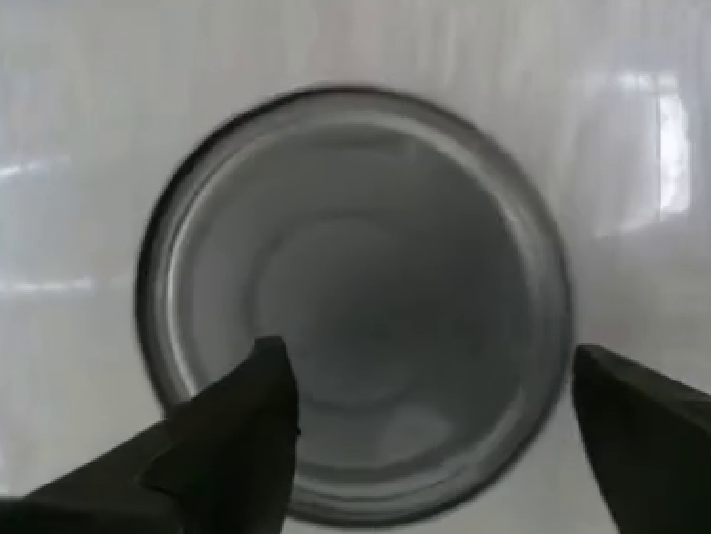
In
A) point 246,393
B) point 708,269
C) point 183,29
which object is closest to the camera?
point 246,393

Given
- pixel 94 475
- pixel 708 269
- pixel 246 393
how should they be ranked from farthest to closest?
1. pixel 708 269
2. pixel 246 393
3. pixel 94 475

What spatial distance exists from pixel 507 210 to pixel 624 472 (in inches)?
2.72

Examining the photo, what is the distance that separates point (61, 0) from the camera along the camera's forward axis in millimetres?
166

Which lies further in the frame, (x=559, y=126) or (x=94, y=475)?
(x=559, y=126)

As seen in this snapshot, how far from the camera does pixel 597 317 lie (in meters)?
0.14

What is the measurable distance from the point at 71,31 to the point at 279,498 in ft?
0.46

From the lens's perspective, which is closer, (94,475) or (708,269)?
(94,475)

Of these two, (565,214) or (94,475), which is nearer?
(94,475)

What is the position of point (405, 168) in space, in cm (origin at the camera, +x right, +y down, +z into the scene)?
(1.2, -2.3, 14.2)

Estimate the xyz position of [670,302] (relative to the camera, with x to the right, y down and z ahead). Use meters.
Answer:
(0.073, 0.008, 0.138)

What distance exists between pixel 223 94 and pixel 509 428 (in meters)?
0.11

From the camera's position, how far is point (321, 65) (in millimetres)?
151

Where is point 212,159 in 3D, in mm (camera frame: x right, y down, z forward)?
(-35, -27, 154)

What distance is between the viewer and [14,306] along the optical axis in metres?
0.18

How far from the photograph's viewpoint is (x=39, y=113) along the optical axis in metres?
0.17

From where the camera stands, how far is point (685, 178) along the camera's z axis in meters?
0.14

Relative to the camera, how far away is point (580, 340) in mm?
141

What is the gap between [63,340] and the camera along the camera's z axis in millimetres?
176

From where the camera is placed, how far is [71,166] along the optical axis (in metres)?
0.17

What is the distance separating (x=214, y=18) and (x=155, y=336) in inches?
3.27

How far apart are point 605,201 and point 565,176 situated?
0.035 ft
